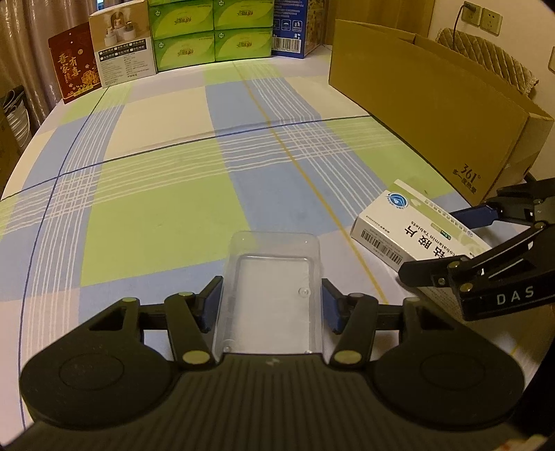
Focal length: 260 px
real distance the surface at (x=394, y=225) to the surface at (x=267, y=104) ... 0.244 m.
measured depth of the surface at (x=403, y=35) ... 0.346 m.
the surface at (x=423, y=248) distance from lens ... 0.160 m.
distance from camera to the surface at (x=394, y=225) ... 0.175 m.
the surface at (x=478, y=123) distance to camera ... 0.181 m.
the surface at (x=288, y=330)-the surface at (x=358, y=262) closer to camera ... The surface at (x=288, y=330).
